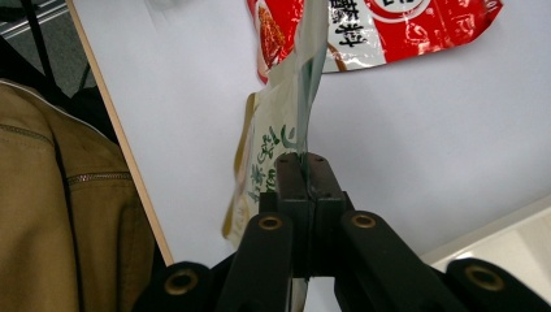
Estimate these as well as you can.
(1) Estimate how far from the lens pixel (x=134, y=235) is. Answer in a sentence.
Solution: Pixel (x=134, y=235) lies at roughly 0.266 m from the camera.
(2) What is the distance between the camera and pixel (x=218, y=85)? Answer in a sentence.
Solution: The z-distance from the camera to pixel (x=218, y=85) is 0.271 m.
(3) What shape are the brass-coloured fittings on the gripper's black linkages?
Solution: They are round, like small rings.
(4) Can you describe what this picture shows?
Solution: A black gripper holds a pale packet with green writing above a white tabletop, with a shiny printed packet lying beyond it and brown fabric with zips off to the left.
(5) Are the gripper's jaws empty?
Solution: No, something is pinched between them.
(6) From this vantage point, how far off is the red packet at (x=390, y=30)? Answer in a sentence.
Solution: The estimated depth of the red packet at (x=390, y=30) from the camera is 0.258 m.
